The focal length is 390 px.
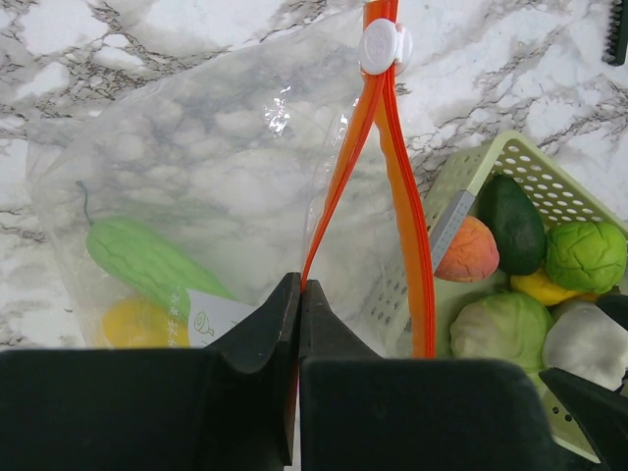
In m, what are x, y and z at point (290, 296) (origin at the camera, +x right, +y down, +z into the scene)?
(-0.008, 0.017, 0.116)

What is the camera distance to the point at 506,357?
1.093 ft

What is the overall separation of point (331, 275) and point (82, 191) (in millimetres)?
220

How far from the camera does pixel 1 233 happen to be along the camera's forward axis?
288mm

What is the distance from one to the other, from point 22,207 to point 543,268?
0.46 m

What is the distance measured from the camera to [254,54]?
325 mm

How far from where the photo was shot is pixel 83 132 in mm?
296

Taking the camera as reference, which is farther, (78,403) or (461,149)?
(461,149)

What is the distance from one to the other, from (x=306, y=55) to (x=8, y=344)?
34.0cm

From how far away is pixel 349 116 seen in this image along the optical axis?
0.35 meters

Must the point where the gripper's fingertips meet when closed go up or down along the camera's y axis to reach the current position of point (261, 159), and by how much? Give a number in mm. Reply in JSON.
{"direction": "up", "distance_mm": 89}

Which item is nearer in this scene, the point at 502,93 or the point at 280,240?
the point at 280,240

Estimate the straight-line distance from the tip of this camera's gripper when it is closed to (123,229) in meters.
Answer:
0.17

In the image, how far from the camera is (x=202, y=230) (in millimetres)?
329

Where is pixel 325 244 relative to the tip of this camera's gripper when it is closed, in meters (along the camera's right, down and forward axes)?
(0.015, -0.014, 0.212)

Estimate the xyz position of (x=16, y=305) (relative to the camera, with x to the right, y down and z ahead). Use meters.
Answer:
(-0.234, 0.051, 0.296)

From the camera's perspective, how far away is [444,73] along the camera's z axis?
0.38m

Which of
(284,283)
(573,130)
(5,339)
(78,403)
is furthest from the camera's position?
(573,130)

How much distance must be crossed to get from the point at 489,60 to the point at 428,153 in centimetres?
11.8

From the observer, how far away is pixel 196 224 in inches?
12.88

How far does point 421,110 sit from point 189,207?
0.777ft

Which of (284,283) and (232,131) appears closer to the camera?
(284,283)

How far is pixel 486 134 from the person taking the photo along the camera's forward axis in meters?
0.40

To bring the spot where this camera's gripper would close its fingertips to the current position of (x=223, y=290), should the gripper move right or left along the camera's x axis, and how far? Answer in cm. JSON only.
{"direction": "left", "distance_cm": 6.1}

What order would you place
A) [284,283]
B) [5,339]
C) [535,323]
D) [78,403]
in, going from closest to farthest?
[78,403], [284,283], [5,339], [535,323]

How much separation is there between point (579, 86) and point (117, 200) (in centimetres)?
48.9

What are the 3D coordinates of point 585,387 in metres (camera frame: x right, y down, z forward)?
(0.140, 0.077, 0.198)
